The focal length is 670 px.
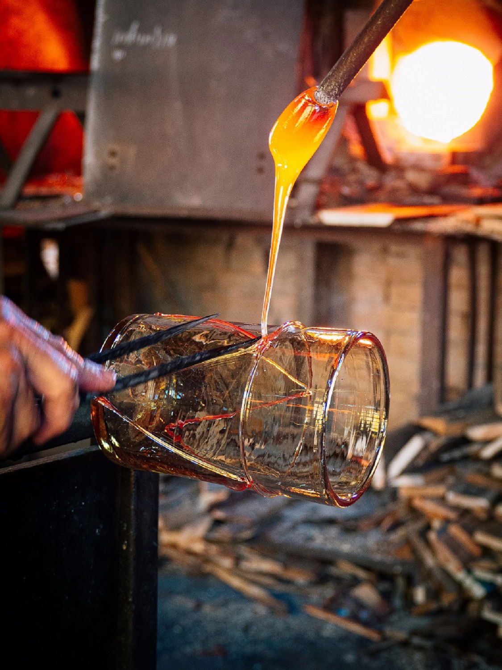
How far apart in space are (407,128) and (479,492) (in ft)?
10.8

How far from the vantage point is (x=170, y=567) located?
5125mm

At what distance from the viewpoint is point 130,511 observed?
1.43 metres

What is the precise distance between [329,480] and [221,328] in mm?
357

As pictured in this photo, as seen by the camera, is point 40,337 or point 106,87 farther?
point 106,87

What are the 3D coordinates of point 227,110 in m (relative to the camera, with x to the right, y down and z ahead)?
(-0.17, -1.65, 4.95)

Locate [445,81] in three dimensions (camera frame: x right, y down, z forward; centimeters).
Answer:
(163, -212, 563)

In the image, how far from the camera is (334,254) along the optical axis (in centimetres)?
675

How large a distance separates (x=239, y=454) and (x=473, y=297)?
5234 mm

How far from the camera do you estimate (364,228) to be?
567cm

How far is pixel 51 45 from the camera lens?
7.21 meters

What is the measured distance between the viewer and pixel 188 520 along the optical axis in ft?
17.6

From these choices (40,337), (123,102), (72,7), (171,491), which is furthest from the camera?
(72,7)

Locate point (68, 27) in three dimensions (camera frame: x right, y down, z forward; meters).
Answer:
(-1.99, -3.35, 7.34)

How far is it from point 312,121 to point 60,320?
5.98 m

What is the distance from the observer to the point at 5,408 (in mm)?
865

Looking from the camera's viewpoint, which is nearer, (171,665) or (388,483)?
(171,665)

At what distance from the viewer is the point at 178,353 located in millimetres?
1263

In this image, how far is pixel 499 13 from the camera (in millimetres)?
5648

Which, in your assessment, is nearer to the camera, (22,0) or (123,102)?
(123,102)

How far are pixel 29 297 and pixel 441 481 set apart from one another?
4.16m

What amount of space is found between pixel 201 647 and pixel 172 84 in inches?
152

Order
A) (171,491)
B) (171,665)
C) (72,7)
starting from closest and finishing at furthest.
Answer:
(171,665) → (171,491) → (72,7)
